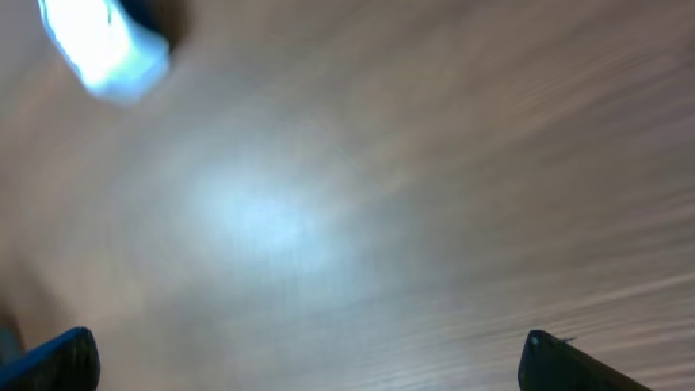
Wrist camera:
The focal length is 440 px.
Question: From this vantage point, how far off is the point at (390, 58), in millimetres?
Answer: 359 millimetres.

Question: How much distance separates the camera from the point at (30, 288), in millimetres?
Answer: 640 millimetres.

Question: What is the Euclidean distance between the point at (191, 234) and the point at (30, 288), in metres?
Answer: 0.375 metres.

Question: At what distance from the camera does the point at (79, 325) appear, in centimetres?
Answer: 58.7 centimetres.

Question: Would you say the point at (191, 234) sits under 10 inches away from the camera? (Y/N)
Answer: N.

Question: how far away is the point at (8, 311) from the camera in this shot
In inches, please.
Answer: 26.6 inches.

